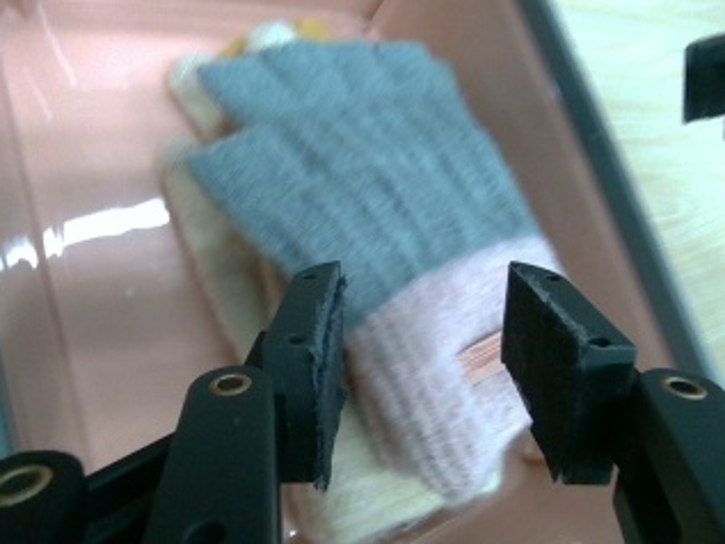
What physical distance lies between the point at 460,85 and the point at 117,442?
0.20m

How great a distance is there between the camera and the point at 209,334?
189 millimetres

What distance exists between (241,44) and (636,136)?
29.3 centimetres

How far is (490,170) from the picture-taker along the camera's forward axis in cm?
17.4

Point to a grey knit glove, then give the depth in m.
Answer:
(378, 179), 0.150 m

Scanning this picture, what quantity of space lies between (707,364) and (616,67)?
0.946 ft

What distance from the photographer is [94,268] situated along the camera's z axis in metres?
0.18

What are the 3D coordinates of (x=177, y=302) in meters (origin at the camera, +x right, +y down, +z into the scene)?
(-0.069, 0.012, 0.187)

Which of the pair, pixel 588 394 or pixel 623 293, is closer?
pixel 588 394

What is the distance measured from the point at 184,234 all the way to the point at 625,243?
6.53 inches

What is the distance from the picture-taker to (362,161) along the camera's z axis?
0.15 m

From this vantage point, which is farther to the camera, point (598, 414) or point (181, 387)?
point (181, 387)

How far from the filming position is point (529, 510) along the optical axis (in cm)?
21.9

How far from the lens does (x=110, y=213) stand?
0.18 m

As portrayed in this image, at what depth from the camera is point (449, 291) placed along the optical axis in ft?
0.39

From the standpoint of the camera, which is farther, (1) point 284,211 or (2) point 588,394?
(1) point 284,211

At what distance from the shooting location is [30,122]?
18.2 centimetres

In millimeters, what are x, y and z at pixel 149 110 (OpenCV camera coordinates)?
(-85, -65, 202)
